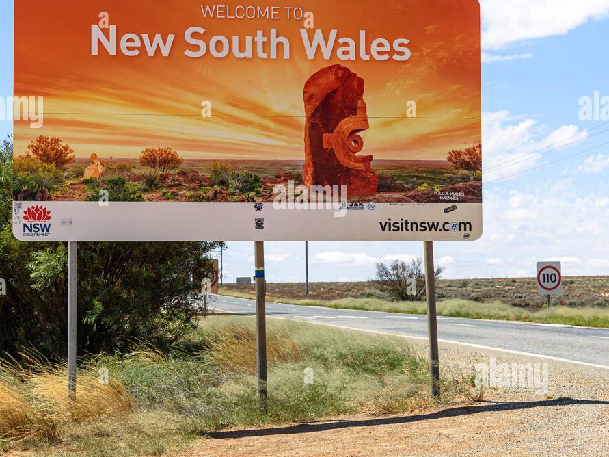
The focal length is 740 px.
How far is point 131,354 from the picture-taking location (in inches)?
475

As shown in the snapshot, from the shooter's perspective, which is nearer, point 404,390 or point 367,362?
point 404,390

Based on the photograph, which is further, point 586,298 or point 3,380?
point 586,298

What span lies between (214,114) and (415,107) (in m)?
2.94

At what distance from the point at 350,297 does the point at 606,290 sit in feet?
95.2

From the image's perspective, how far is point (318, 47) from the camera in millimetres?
10716

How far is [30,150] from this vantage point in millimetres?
10436

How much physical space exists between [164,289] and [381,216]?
5.30m

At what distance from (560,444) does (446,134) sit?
17.3 ft

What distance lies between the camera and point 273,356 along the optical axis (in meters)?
14.3

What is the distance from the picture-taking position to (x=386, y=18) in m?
10.9

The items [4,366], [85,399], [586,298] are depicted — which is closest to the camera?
[85,399]

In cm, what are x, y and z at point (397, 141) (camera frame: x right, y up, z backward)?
(137, 128, -1093)

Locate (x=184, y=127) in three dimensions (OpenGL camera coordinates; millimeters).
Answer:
(-1718, 1449, -10680)

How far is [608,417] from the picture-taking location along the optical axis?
8066 mm

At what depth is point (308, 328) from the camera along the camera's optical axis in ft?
62.7

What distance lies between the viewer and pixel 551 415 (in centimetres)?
855

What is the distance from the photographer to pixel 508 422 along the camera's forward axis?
8.34 m

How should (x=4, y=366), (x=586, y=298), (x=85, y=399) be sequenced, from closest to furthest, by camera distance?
(x=85, y=399) → (x=4, y=366) → (x=586, y=298)

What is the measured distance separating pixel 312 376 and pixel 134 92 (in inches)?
201

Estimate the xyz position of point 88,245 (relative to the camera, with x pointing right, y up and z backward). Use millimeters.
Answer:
(-3876, -313, -13347)

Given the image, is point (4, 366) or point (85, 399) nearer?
point (85, 399)

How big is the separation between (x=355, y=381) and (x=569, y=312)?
80.3ft
